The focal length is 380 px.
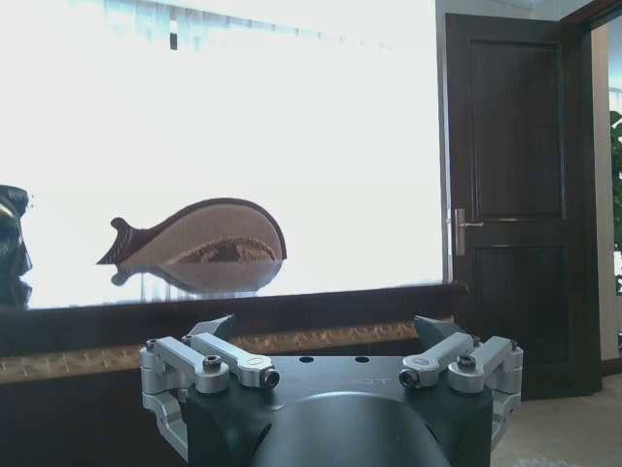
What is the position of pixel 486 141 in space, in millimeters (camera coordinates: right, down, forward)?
(847, -449, 1791)

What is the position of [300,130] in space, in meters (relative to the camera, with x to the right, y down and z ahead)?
(-0.036, -0.562, 2.025)

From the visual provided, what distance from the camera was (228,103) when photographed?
1959 mm

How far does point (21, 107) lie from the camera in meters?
1.65

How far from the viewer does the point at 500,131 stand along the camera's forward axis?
179.8 centimetres

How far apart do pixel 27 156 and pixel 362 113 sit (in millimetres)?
1607

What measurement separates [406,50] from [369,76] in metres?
0.26

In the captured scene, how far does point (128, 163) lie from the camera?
179.2 cm

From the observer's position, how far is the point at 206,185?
1.90 meters

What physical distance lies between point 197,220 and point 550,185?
1666mm

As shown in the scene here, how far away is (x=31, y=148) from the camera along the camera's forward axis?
1.66 m

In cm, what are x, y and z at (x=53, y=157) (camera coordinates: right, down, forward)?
(-114.1, -35.6, 169.0)

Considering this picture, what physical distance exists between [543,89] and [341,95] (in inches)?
38.92

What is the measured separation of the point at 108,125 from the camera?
69.52 inches

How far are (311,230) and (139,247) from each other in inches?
33.55

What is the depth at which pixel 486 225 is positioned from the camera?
178.9 centimetres

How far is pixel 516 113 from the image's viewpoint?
1.80 m

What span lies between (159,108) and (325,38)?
38.95 inches
